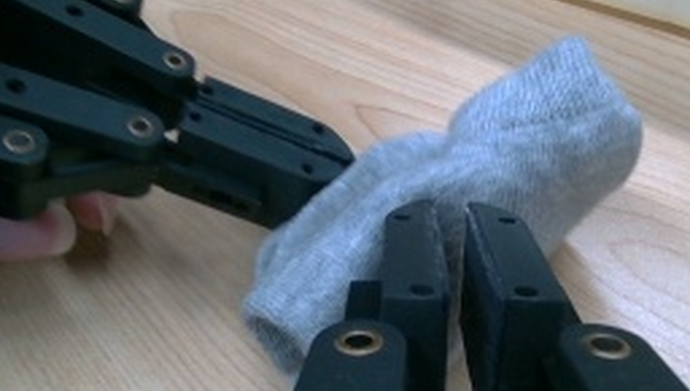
From where this photo was taken, how far away is the sock at <518, 152>?
(A) 19.7cm (B) 13.4cm (C) 9.1cm (D) 6.2cm

C

quick check: the point at <187, 319> or the point at <262, 79> closer to cam?
(A) the point at <187, 319> (B) the point at <262, 79>

A

Which is at less depth: the point at <564, 322> or the point at <685, 114>?
(A) the point at <564, 322> (B) the point at <685, 114>

A

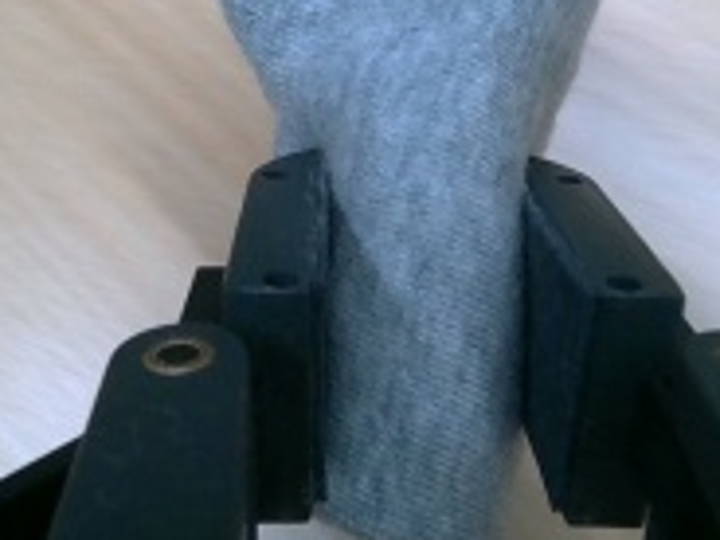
From where this photo was taken, how far away is the rolled grey sock at <405, 115>?
(A) 2.1cm (B) 18.6cm (C) 9.0cm (D) 4.4cm

C

Which is at less depth: the point at <201, 201> or the point at <232, 467>?
(A) the point at <232, 467> (B) the point at <201, 201>

A

